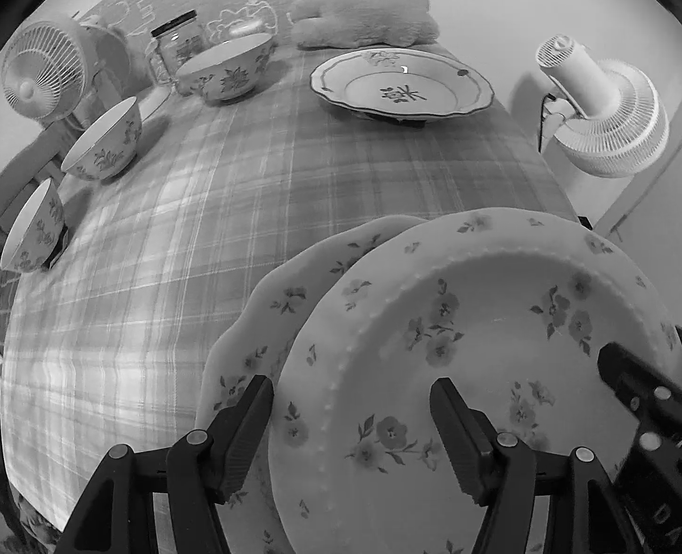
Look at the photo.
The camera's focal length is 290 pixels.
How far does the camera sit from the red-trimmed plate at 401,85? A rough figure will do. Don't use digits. Twenty-seven centimetres.
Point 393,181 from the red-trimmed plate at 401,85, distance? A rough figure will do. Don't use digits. Sixteen centimetres.
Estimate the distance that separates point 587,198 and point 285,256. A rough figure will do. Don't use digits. One hundred twenty-one centimetres.
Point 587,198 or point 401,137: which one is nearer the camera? Point 401,137.
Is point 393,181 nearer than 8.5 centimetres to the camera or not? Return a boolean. False
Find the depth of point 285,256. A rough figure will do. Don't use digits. Eighteen centimetres.
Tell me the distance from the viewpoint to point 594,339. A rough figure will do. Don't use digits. Ten centimetres.
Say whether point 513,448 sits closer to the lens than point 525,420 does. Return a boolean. True
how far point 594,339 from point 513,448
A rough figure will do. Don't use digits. Eight centimetres.
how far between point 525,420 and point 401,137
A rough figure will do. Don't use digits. Twenty-three centimetres.
